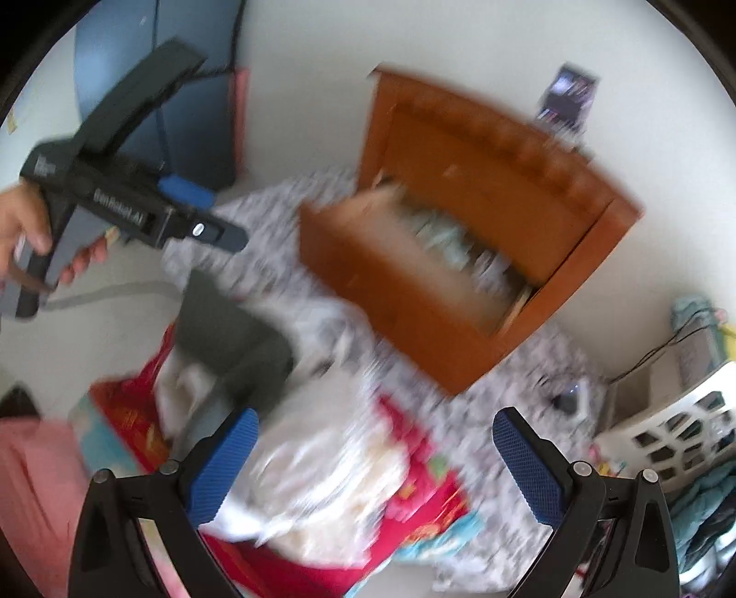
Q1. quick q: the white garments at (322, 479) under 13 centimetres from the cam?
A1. no

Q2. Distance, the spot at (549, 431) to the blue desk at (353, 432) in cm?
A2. I can't spot any blue desk.

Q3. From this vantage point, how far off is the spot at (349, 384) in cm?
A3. It's roughly 23.1 centimetres from the lens.

